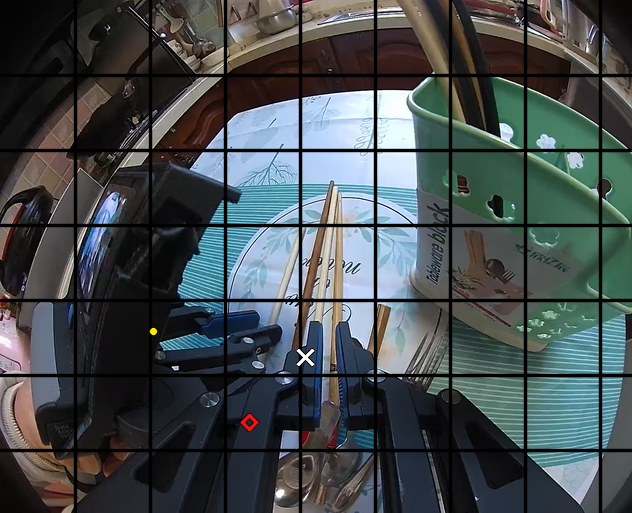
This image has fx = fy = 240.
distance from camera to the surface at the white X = 9.3 cm
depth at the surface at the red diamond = 5.6 cm
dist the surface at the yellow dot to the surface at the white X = 6.3 cm
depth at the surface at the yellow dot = 7.7 cm
